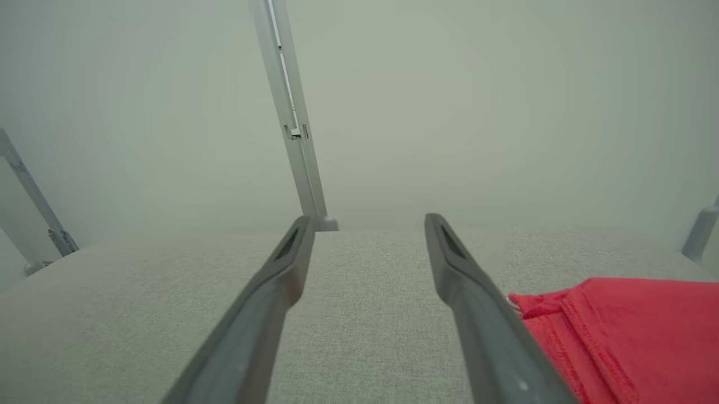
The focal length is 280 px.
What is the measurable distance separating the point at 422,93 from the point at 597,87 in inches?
14.21

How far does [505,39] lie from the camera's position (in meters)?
0.553

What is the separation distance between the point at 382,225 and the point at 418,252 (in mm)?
399

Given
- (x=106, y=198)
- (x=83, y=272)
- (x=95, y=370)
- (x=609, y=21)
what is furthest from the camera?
(x=106, y=198)

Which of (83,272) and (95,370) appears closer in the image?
(95,370)

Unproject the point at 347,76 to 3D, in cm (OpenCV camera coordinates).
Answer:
(-2.7, -28.5, 63.4)

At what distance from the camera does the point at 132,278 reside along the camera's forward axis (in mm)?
416

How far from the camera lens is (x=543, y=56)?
0.553 metres

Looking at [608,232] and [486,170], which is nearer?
[608,232]

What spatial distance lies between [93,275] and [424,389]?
540mm

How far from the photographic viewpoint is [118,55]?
0.700 m

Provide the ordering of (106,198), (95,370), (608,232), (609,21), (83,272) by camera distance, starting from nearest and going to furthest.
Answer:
1. (95,370)
2. (608,232)
3. (83,272)
4. (609,21)
5. (106,198)

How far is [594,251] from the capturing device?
356mm

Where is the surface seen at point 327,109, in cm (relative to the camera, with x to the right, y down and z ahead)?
(-7.6, -22.3, 67.4)

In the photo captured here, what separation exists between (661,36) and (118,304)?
1035 millimetres

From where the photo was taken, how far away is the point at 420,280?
33.6 cm

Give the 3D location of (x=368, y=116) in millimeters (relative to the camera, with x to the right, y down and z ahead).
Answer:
(24, -201, 666)

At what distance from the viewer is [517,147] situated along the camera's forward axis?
2.092 ft

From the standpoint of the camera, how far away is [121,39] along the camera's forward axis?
682 millimetres

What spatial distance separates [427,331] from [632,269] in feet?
0.886

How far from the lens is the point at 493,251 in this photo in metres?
0.375

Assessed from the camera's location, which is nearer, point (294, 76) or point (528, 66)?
point (528, 66)

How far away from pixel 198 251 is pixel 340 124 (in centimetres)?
41.8
